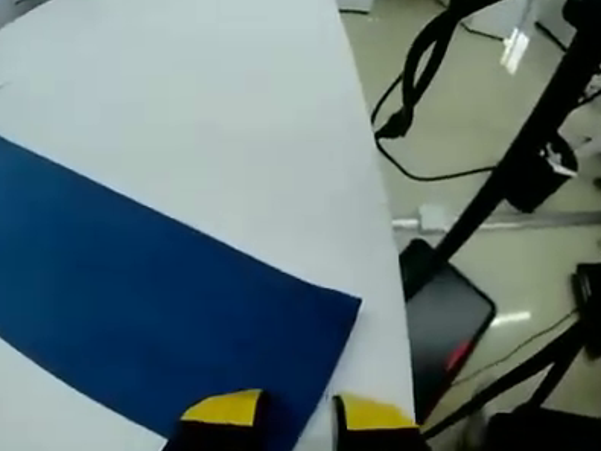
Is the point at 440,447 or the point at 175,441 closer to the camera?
the point at 175,441

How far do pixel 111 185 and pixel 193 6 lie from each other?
29.6 cm

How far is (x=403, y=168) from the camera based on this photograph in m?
1.186

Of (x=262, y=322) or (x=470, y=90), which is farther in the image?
(x=470, y=90)

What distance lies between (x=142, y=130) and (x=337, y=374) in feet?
0.641

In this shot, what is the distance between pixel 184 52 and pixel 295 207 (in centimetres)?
20.6

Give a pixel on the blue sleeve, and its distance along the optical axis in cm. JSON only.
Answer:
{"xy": [142, 300], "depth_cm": 13.5}

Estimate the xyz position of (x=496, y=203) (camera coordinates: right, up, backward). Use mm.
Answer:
(259, 32, -370)

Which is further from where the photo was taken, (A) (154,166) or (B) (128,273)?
(A) (154,166)

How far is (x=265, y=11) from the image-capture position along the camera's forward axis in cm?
30.1

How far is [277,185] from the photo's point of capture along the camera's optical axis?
0.564 ft

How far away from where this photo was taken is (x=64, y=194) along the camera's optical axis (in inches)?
6.53

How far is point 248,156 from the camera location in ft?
0.600

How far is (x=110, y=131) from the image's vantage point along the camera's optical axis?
0.662 ft

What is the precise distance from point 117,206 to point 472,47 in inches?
96.51

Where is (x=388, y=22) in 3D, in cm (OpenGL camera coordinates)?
(63.1, 145.4, -191.1)

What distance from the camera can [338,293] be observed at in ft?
0.456

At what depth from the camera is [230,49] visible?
0.829ft
